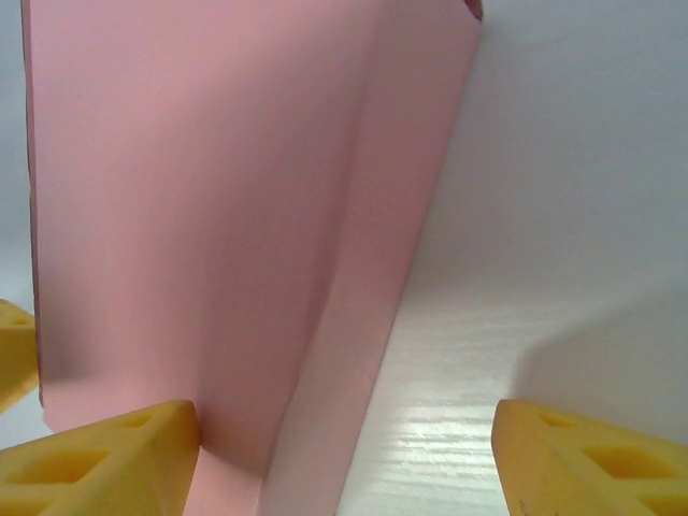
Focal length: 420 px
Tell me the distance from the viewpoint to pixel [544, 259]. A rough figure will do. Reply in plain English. From the lens, pixel [544, 259] is about 3 inches away.
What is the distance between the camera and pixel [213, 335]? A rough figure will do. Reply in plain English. Pixel [213, 335] lies at roughly 3 inches from the camera.
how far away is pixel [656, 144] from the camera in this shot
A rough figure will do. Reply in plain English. From where the picture was taken, pixel [656, 144] is about 3 inches away.
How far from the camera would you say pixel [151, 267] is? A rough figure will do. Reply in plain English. Measured from the camera, pixel [151, 267] is 4 inches away.
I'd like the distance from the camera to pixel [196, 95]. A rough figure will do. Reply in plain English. Pixel [196, 95] lies at roughly 3 inches from the camera.
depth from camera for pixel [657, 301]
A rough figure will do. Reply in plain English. Along the camera's viewing axis, pixel [657, 301] is 3 inches out.
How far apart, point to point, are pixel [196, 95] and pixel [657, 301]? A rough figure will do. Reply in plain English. In the real scene, pixel [196, 95] and pixel [657, 301] are separated by 4 inches, point to point.
